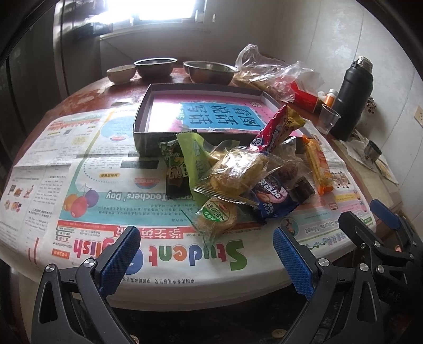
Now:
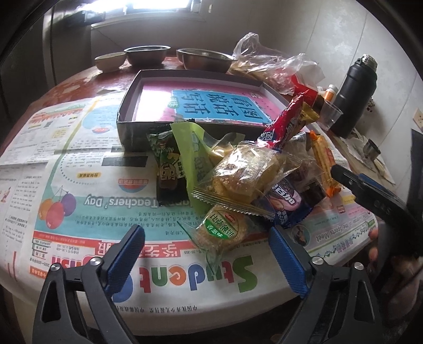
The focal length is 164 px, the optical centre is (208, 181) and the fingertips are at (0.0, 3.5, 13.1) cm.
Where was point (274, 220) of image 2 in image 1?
[261, 210]
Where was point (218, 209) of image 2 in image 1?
[213, 200]
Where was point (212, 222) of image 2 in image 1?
[208, 209]
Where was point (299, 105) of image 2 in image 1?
[283, 114]
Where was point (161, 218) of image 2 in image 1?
[169, 208]
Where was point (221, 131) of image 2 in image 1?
[219, 138]
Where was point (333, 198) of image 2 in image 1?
[325, 196]
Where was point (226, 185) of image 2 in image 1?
[219, 181]
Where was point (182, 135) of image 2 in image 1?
[185, 143]
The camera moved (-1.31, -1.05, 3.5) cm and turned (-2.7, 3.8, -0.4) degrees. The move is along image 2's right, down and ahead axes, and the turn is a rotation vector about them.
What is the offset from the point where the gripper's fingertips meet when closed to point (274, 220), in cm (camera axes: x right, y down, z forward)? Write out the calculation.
Same point in image 1: (261, 210)
Lens distortion: too large to triangulate
Estimated depth ≈ 12.6 cm
Right of the camera ≈ 5.6 cm
Down from the camera ≈ 3.3 cm
Offset = (right, down, depth) - fingertips = (5.6, 3.3, 12.6) - (0.0, 3.5, 13.1) = (5.6, -0.2, -0.5) cm
Is that point where the fingertips would close? no
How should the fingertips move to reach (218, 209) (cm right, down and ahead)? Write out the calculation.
Same point in image 1: (213, 200)
Lens distortion: small
Corrected for the turn = (213, 200) rotated by (2.7, -3.8, 0.4) degrees = (202, 192)
Parallax in y = 192 - 209 = -17 px
Pixels from centre = 192 - 181 = 11 px
Depth = (focal length · move down - pixels from centre · move ahead) / parallax = (164 · (-1.05) - 11 · 3.5) / (-17) = (-172.2 - 38.5) / (-17) = -210.7 / (-17) = 12.4 cm
Right of the camera = (x - centre x) · depth / focal length = (218 - 208) · 12.4 / 164 = 0.8 cm
Down from the camera = (y - centre y) · depth / focal length = (209 - 181) · 12.4 / 164 = 2.1 cm
Offset = (right, down, depth) - fingertips = (0.8, 2.1, 12.4) - (0.0, 3.5, 13.1) = (0.8, -1.4, -0.7) cm
Is that point where the fingertips would close? maybe
